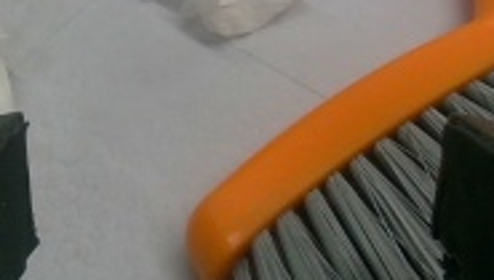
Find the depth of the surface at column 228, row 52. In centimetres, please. The camera sees the surface at column 228, row 52 at a depth of 17.5 cm.
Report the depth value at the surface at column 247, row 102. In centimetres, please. The surface at column 247, row 102 has a depth from the camera of 16.6 cm.
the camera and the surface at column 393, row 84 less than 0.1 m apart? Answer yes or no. No
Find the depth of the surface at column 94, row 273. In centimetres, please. Relative to the camera, the surface at column 94, row 273 sits at a depth of 13.7 cm.
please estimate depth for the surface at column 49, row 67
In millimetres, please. The surface at column 49, row 67 is at a depth of 167 mm.
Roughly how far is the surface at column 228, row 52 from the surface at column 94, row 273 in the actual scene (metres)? distance from the surface at column 228, row 52 to the surface at column 94, row 273 is roughly 0.076 m
